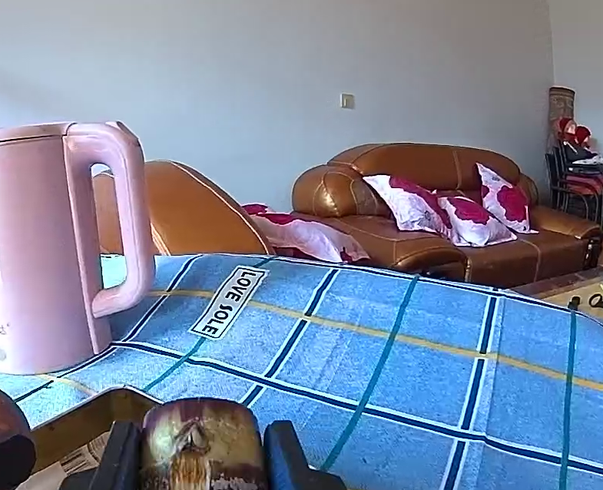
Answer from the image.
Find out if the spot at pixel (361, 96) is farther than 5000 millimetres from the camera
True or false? false
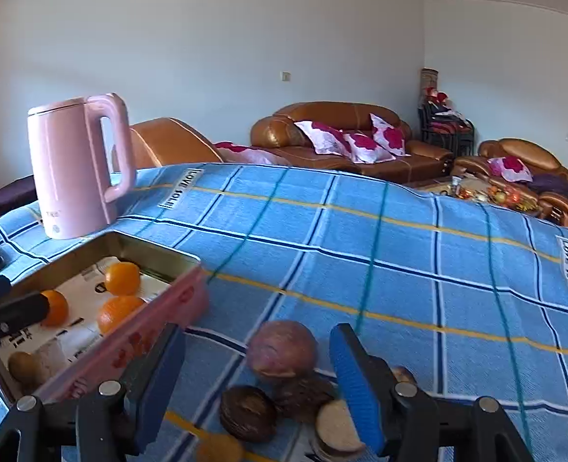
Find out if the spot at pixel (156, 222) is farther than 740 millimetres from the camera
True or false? false
